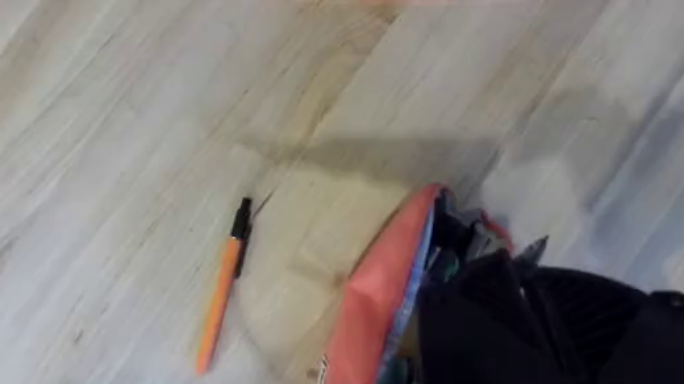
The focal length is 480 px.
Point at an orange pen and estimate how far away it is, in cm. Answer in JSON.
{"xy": [222, 284], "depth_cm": 37.9}
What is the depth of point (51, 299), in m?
0.376
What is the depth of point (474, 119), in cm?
39.9
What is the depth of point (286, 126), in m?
0.388
